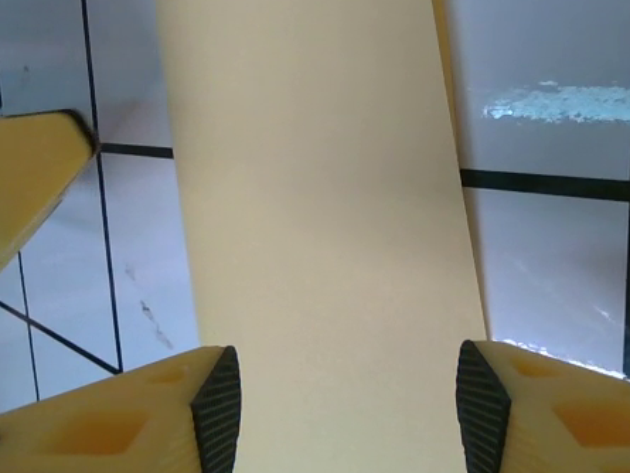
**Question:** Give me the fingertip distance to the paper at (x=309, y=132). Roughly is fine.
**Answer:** roughly 7 cm

